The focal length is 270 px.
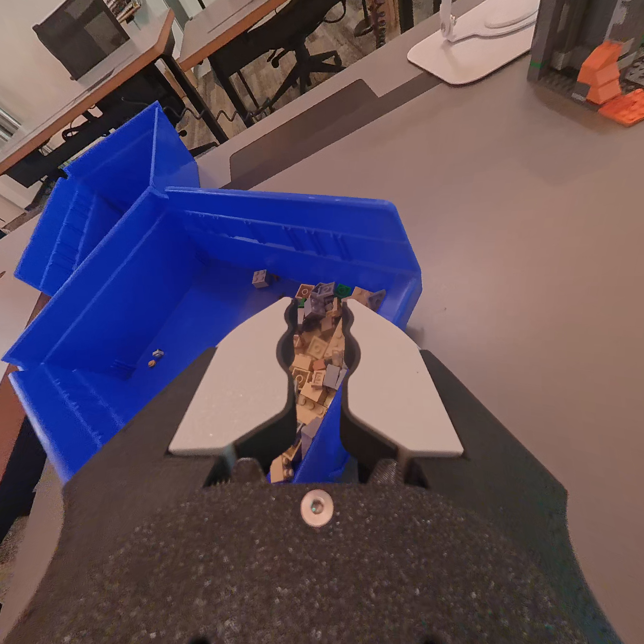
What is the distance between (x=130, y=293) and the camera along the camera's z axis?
0.301 metres

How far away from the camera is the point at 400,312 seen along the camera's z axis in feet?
0.577

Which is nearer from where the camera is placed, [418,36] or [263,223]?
[263,223]

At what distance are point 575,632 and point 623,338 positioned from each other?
20.1 centimetres

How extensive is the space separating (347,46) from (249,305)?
293.6cm

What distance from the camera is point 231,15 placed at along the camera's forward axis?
1220mm

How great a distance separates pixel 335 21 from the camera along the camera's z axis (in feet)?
7.950

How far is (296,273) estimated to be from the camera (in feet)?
0.896

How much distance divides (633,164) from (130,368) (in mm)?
512

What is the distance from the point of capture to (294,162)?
400 mm

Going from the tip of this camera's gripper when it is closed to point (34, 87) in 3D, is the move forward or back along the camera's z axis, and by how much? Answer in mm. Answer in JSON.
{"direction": "forward", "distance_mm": 2973}

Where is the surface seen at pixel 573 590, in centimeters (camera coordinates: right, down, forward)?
(4.1, 4.3, 4.3)

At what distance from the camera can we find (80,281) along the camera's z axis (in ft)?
0.875

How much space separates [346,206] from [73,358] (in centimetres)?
31.1

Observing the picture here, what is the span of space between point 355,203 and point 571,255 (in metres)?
0.170

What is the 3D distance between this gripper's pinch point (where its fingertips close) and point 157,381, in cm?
25.1

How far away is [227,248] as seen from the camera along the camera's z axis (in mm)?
310

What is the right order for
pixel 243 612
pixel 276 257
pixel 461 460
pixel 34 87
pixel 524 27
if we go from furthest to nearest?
1. pixel 34 87
2. pixel 524 27
3. pixel 276 257
4. pixel 461 460
5. pixel 243 612

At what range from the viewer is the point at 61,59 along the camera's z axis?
1.665m

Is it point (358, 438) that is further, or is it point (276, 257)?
point (276, 257)

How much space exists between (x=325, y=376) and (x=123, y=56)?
2058 mm

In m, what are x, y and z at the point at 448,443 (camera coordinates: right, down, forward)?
(0.030, 0.029, 0.064)

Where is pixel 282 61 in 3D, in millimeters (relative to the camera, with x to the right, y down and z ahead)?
(-381, -2494, 2590)

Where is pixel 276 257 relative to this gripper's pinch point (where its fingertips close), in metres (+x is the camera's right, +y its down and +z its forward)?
(-0.043, -0.054, 0.123)

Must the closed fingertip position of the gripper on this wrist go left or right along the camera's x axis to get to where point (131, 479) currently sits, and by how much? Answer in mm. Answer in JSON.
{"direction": "left", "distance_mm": 38}

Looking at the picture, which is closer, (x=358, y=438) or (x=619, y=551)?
(x=358, y=438)

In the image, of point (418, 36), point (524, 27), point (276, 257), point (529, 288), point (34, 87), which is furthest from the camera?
point (34, 87)
